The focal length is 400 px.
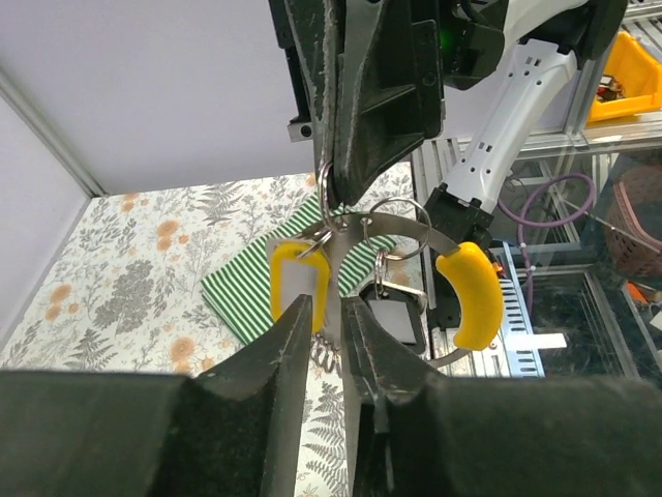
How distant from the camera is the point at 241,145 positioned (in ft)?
2.737

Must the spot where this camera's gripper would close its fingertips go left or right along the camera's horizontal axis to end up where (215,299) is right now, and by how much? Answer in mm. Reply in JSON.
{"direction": "left", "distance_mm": 182}

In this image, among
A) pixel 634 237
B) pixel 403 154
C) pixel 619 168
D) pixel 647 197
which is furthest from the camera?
pixel 619 168

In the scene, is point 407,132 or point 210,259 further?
point 210,259

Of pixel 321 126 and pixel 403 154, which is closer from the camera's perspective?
pixel 321 126

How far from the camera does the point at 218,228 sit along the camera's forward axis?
76.3cm

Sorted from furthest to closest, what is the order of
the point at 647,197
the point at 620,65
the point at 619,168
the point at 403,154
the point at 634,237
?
the point at 620,65, the point at 619,168, the point at 647,197, the point at 634,237, the point at 403,154

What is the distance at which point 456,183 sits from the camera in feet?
1.613

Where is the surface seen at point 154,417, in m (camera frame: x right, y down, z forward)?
(-0.014, 0.013, 0.031)

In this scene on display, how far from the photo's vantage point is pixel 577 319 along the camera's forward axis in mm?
529

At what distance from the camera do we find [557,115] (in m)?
0.740

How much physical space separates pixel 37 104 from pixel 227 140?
0.368 m

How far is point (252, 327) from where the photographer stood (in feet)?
1.958

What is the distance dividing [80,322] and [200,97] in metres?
0.455

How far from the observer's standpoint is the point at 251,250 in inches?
26.77

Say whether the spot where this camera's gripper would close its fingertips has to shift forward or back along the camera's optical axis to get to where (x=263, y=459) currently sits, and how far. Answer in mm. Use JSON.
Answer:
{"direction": "back", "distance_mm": 89}

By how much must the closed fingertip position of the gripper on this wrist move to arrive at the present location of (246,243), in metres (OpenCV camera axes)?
(-0.152, -0.037, 0.575)

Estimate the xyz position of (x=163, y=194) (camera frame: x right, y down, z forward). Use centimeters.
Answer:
(-36.4, -12.8, 86.1)

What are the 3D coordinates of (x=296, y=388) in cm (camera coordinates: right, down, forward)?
(-0.8, 3.0, 9.0)

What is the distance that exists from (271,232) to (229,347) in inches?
8.58

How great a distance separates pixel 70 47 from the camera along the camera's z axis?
69.0 centimetres

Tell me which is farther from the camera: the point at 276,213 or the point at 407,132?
the point at 276,213

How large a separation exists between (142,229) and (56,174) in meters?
0.246

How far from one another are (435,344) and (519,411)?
0.538 metres

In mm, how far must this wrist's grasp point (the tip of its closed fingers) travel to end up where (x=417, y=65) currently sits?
112

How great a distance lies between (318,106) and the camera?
14.1 centimetres

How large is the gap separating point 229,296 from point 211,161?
370 mm
